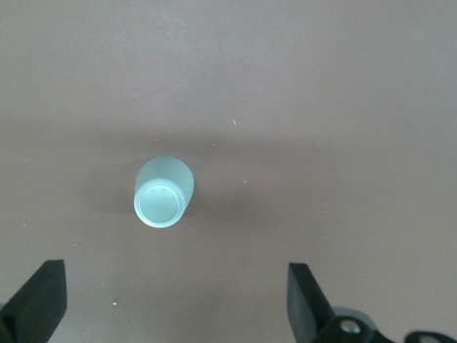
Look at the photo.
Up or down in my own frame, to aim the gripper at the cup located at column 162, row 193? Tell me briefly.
Go down.
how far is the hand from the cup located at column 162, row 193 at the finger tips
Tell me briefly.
Around 249 millimetres, I'd say.
